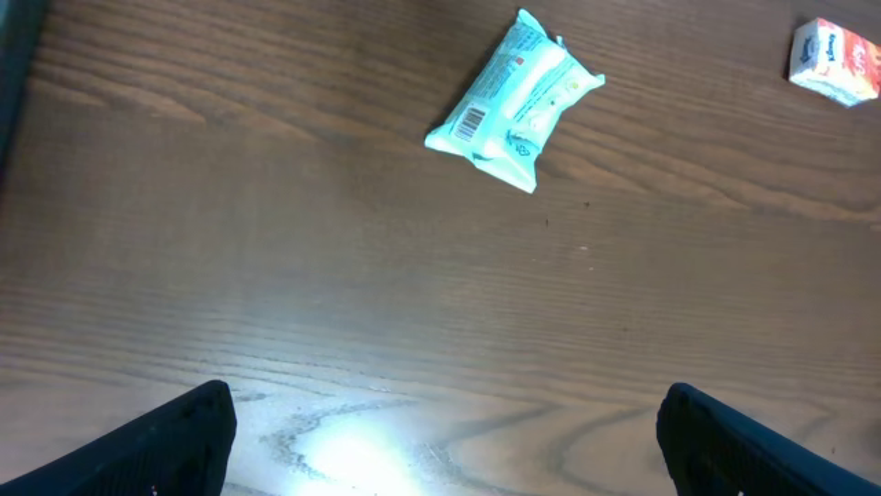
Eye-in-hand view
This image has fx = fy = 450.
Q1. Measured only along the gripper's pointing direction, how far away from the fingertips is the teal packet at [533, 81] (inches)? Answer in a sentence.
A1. Moving straight along its axis, the tool tip reaches the level of the teal packet at [533, 81] after 10.5 in.

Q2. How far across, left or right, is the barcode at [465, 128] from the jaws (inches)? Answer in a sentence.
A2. With respect to the gripper tips, the lateral displacement of the barcode at [465, 128] is 0.6 in right.

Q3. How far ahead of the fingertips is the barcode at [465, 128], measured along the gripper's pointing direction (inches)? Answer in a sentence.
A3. The approach depth from the fingertips to the barcode at [465, 128] is about 9.6 in.

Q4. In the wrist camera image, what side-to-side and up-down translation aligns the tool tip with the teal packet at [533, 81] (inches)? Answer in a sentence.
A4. To center the teal packet at [533, 81] on the tool axis, the gripper moves 2.5 in right and 1.5 in up.

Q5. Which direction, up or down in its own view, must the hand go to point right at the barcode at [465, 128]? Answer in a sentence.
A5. To be aimed dead at the barcode at [465, 128], I should move in my camera view up.

